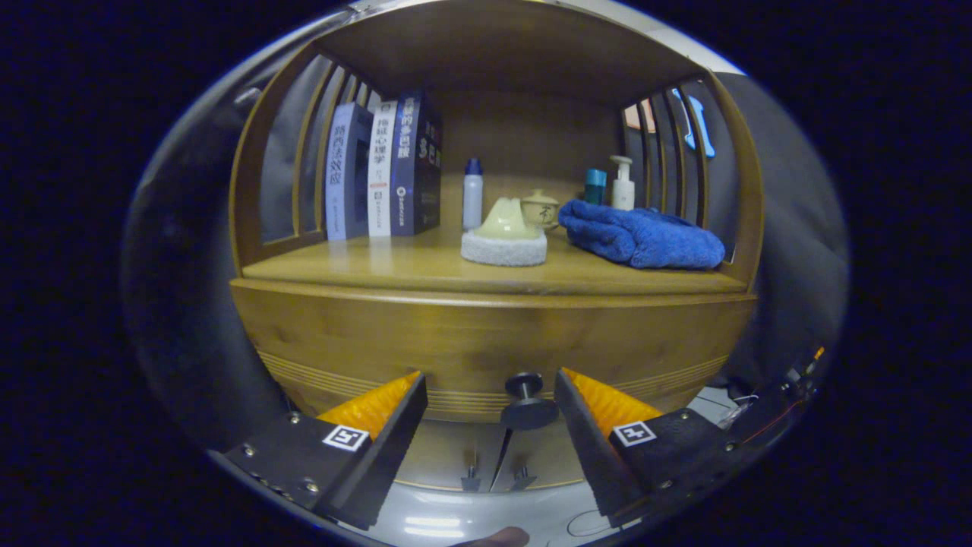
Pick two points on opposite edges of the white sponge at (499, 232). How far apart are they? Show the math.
Real size ≈ 6.9 cm
Edges: (465, 232), (544, 232)
Size in the image = 544 - 465 = 79 px
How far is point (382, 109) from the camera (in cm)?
24.2
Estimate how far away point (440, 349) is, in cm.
15.6
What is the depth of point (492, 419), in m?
0.169
